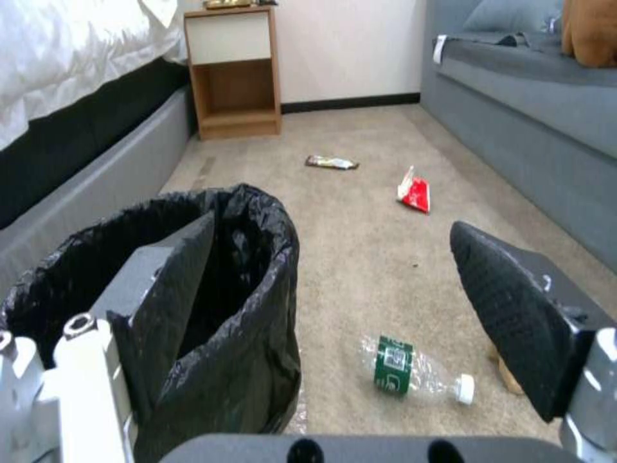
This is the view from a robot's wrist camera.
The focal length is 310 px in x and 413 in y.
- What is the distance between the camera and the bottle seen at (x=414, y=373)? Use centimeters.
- Around 53.5 cm.
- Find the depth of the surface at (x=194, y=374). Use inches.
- Around 8.6 in.
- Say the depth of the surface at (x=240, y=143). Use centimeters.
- Around 152.0 cm.
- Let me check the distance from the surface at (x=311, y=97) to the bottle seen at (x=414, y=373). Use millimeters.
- Around 1534 mm.
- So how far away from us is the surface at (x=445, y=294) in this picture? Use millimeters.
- Around 684 mm.
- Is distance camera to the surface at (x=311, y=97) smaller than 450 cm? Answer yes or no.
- Yes.
